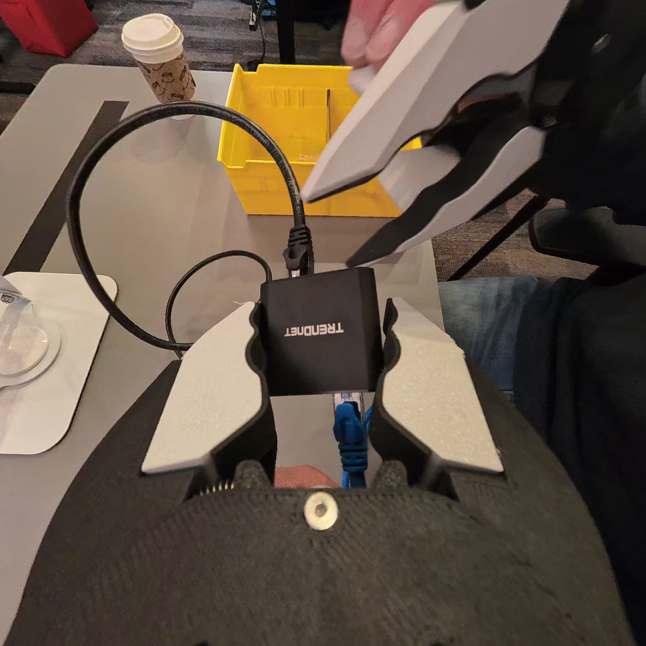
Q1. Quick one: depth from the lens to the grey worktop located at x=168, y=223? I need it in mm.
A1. 423 mm

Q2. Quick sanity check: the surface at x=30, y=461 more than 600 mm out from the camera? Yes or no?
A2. no

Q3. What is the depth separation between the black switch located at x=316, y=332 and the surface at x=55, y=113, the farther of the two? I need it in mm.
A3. 403 mm

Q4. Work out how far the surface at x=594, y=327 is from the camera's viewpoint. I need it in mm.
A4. 282 mm

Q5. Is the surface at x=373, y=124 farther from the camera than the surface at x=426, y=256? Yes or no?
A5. no

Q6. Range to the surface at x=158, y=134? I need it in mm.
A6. 501 mm

